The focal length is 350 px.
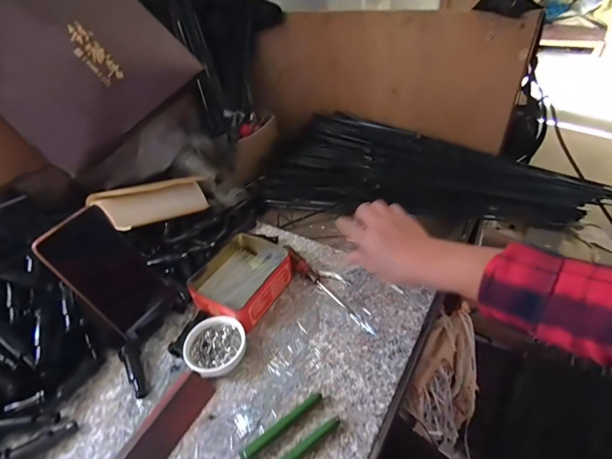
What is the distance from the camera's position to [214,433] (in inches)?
14.59

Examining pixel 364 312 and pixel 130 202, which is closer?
pixel 364 312

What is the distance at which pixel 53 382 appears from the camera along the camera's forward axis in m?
0.40

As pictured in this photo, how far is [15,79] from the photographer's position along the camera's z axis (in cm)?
43.6

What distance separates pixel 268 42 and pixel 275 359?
0.64 m

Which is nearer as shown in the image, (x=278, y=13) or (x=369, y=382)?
(x=369, y=382)

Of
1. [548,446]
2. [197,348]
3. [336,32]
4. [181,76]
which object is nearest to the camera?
[197,348]

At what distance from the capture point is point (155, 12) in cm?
67.3

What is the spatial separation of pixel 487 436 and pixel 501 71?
85.2 centimetres

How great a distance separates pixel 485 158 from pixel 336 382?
46.2cm

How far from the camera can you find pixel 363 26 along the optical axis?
64.3 centimetres

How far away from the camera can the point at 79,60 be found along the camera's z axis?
0.48 metres

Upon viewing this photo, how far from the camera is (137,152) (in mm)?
632

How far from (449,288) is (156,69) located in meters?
0.54

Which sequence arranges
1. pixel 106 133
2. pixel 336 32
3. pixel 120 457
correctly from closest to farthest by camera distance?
pixel 120 457
pixel 106 133
pixel 336 32

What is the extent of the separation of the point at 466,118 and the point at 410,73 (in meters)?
0.14

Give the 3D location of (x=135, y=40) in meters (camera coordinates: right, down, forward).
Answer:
(-0.262, -0.291, 0.539)

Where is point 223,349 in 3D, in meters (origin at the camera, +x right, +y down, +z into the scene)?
(-0.100, 0.145, 0.424)

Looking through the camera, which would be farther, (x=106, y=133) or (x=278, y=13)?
(x=278, y=13)

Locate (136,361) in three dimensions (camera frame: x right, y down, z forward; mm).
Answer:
(-211, 163, 435)

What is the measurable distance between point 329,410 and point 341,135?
536mm

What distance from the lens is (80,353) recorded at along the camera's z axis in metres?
0.43

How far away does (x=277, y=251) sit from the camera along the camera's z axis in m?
0.53
